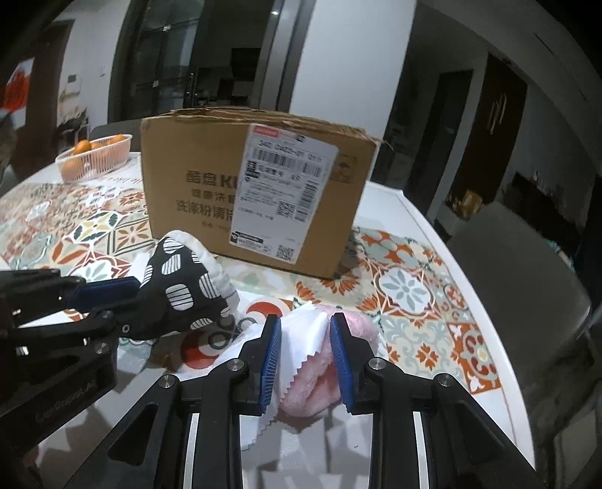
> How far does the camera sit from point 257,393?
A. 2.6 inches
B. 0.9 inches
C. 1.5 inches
A.
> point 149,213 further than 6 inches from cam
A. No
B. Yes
B.
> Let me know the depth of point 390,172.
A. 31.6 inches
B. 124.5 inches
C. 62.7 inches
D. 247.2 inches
B.
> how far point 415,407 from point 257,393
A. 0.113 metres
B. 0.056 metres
B.
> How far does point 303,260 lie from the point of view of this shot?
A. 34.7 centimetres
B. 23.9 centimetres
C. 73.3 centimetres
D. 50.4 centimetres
B.
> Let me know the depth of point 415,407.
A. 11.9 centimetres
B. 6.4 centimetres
B.
